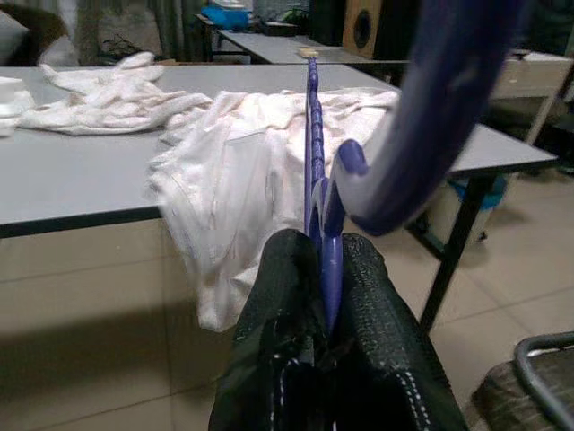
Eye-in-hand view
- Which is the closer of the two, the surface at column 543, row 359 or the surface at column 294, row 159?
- the surface at column 294, row 159
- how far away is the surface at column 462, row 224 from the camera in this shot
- 64.3 cm
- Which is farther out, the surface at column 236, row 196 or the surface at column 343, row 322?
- the surface at column 236, row 196
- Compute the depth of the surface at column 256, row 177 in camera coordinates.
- 37.0 cm
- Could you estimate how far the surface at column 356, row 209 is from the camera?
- 6.1 cm
